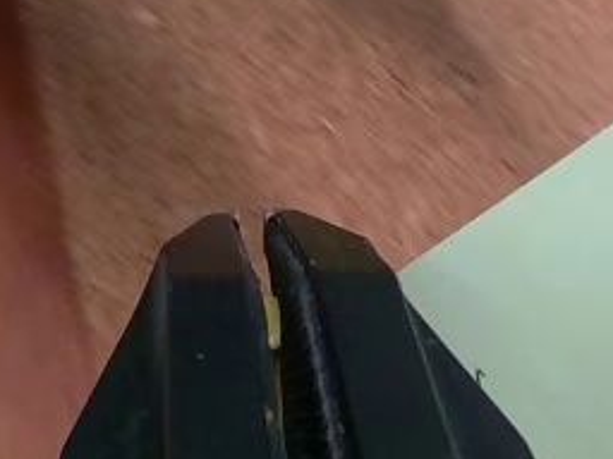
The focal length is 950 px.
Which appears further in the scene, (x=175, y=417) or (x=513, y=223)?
(x=513, y=223)

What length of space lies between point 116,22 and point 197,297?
0.087 meters

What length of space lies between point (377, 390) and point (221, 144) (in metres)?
0.079

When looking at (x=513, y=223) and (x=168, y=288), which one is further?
(x=513, y=223)

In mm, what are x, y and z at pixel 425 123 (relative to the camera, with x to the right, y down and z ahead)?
(19, -17, 158)

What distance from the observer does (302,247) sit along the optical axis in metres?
0.086

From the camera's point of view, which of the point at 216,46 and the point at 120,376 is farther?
the point at 216,46

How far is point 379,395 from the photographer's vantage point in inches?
2.78

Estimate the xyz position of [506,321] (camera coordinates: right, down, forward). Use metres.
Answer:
(0.027, 0.012, 0.136)

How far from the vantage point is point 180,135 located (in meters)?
0.142

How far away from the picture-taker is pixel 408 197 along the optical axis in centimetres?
14.8

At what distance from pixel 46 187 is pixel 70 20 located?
34 millimetres

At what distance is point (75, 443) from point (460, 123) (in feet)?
0.352

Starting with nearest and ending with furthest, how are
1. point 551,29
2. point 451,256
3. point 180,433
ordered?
point 180,433 → point 451,256 → point 551,29

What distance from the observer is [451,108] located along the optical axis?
0.161 m

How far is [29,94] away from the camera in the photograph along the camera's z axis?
5.42 inches

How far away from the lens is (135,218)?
13.2 cm

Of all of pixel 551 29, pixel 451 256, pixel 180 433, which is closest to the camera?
pixel 180 433

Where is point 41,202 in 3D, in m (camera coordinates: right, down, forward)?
(-0.037, -0.004, 0.128)

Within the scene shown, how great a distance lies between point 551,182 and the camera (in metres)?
0.157

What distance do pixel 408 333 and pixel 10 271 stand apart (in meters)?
0.065

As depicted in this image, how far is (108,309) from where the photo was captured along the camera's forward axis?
12.2cm

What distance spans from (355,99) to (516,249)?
35 mm
